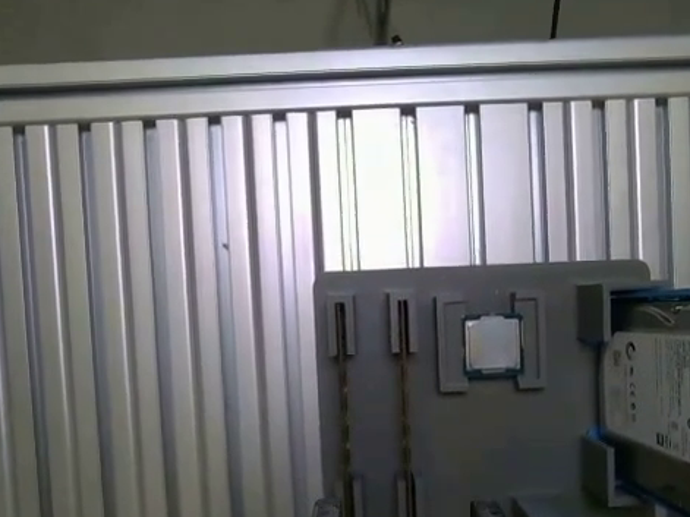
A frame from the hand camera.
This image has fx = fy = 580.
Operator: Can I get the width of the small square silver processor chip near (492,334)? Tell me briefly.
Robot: 33 mm
